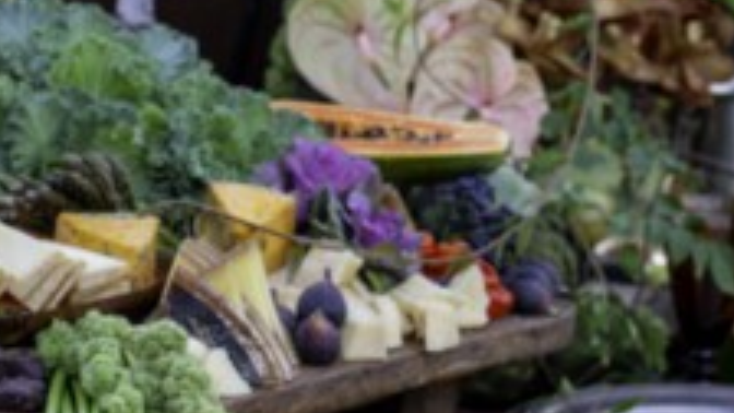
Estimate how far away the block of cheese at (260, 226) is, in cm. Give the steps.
Opposite edges: (206, 216), (297, 216)
Real span ≈ 7.0 cm
Apparent span = 297 − 206 = 91 px
Focal length ≈ 2640 px
Depth = focal length × real span / apparent span = 2640 × 7.0 / 91 = 203.1 cm
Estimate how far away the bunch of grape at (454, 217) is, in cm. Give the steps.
Opposite edges: (412, 212), (511, 212)
Real span ≈ 8.9 cm
Apparent span = 511 − 412 = 99 px
Depth = focal length × real span / apparent span = 2640 × 8.9 / 99 = 237.3 cm
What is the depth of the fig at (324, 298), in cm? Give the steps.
Opposite edges: (328, 274), (328, 321)
Real span ≈ 3.5 cm
Apparent span = 321 − 274 = 47 px
Depth = focal length × real span / apparent span = 2640 × 3.5 / 47 = 196.6 cm
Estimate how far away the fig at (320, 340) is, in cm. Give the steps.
Opposite edges: (317, 311), (317, 368)
Real span ≈ 4.2 cm
Apparent span = 368 − 311 = 57 px
Depth = focal length × real span / apparent span = 2640 × 4.2 / 57 = 194.5 cm
